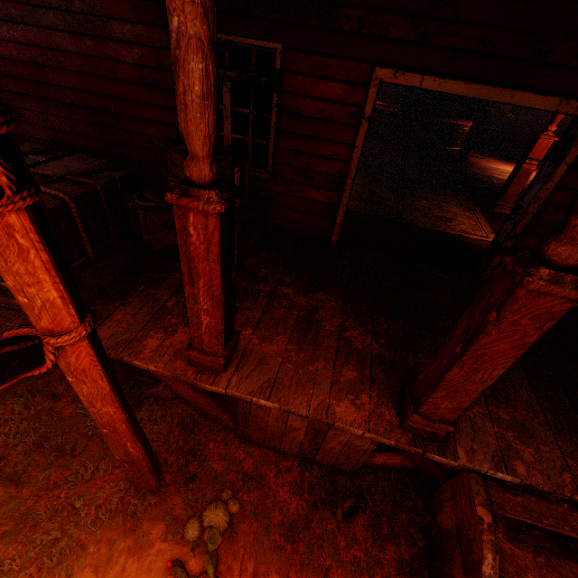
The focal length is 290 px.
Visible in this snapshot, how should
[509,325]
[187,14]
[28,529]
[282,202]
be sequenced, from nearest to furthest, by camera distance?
[187,14] < [509,325] < [28,529] < [282,202]

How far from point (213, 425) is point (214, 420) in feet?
0.18

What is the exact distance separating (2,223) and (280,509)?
3.07 meters

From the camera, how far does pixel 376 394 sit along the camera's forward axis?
2715 mm

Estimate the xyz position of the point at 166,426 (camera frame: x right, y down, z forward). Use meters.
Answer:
(-1.33, 1.50, 3.14)

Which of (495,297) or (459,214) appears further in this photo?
(459,214)

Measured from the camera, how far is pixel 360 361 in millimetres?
2973

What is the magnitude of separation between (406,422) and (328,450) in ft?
2.79

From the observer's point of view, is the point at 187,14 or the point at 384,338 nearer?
the point at 187,14

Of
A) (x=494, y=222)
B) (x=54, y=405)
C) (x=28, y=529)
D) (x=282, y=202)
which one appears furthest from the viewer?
(x=494, y=222)

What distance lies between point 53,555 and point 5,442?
1240 mm

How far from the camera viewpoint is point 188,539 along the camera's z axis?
2471 millimetres

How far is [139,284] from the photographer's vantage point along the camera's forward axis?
11.2ft

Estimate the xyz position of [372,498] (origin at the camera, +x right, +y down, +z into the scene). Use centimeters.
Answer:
(85, 212, 293)

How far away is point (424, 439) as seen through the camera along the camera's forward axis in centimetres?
245

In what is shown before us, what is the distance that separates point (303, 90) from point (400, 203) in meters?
3.71

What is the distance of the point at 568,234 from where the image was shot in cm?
141

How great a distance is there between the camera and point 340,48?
3.23 meters

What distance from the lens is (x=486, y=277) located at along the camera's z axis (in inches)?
170

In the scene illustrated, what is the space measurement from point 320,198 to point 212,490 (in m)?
3.84

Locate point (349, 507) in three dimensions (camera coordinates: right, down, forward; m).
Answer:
(0.59, 2.15, 2.85)

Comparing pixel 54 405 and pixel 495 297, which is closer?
pixel 495 297

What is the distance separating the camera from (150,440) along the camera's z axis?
10.0 ft
